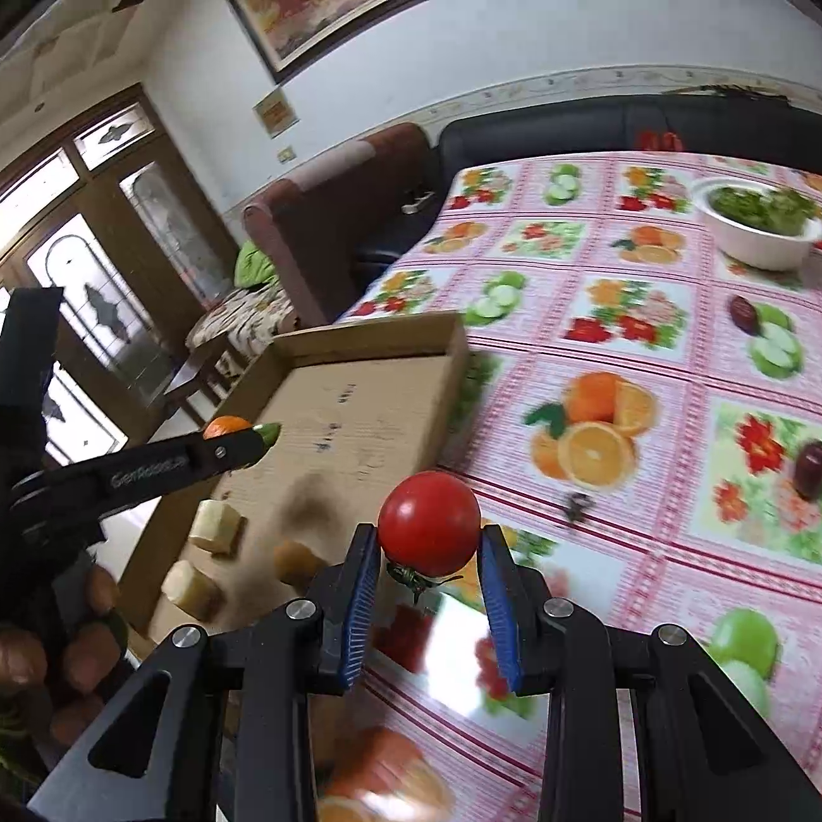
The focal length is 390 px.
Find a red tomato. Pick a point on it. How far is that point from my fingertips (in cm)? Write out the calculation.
Where the fingertips would meet: at (429, 542), depth ≈ 12.9 cm
Red tomato: at (427, 523), depth ≈ 10.5 cm
Ahead = object depth - fingertip depth = 10.5 - 12.9 = -2.4 cm
Right of the fingertips ≈ -0.1 cm
Down from the fingertips ≈ -1.2 cm
Total distance = √(ahead² + right² + down²) = √((-2.4)² + (-0.1)² + (-1.2)²) = 2.7 cm
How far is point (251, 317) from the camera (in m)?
1.820
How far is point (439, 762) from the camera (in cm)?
12.6
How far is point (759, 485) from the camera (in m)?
0.149
